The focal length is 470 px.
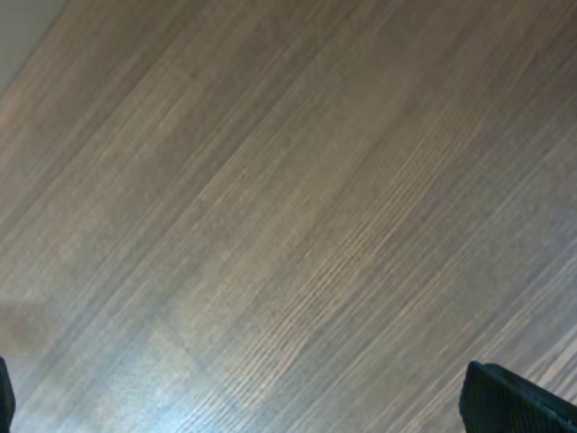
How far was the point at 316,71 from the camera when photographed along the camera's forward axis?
1.219 feet

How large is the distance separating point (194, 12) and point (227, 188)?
0.17 meters

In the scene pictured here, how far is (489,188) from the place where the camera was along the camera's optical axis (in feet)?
1.07

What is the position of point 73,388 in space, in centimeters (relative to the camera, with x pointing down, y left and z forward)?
(14.3, 17.9, 37.9)

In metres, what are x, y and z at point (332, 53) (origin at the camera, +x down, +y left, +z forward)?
(-0.128, -0.033, 0.371)

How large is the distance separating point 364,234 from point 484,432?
9.92 inches

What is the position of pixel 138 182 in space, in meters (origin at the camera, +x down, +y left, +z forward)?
(-0.029, 0.129, 0.395)

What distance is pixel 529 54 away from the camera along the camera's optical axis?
33.4 cm

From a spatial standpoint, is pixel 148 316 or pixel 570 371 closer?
pixel 570 371

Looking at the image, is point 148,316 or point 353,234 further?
point 148,316

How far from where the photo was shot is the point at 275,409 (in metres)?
0.34

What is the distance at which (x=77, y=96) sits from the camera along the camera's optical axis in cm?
42.8

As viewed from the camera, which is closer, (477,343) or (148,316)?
(477,343)

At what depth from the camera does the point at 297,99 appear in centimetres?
37.2

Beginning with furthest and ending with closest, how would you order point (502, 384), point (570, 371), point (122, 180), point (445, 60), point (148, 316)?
point (122, 180), point (148, 316), point (445, 60), point (570, 371), point (502, 384)

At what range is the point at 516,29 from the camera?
33.9cm

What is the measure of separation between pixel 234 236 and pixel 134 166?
0.11m

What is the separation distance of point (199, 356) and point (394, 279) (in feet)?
0.51

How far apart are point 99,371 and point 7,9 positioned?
1.113ft

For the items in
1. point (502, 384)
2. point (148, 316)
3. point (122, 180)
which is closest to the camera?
point (502, 384)

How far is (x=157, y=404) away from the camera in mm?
358

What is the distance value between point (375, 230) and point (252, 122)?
0.426 ft

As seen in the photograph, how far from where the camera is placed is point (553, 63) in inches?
12.97
